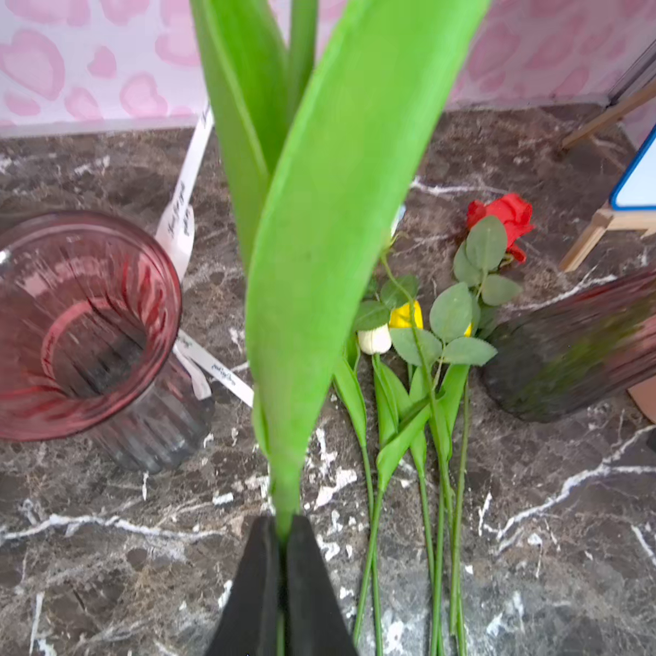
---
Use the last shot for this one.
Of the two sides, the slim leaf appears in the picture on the right.
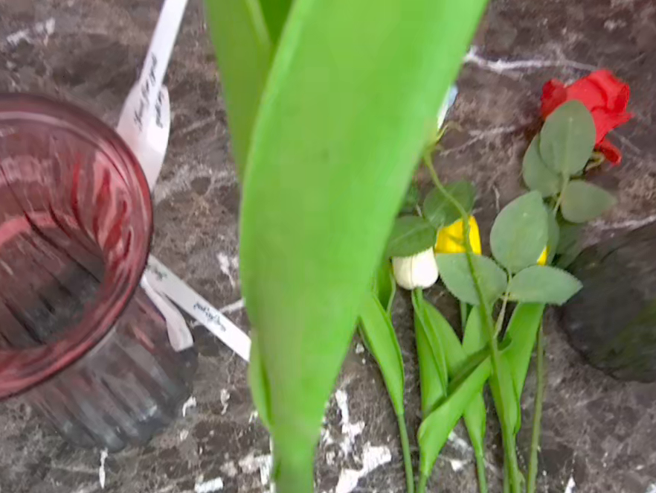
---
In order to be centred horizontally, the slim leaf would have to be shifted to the left.
